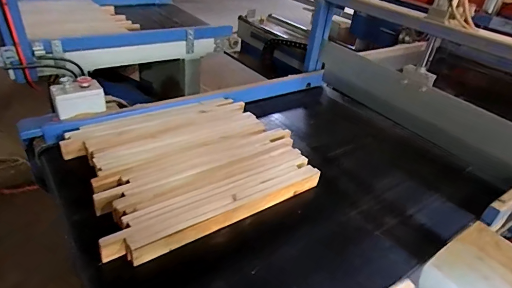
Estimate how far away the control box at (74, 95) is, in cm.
99.4
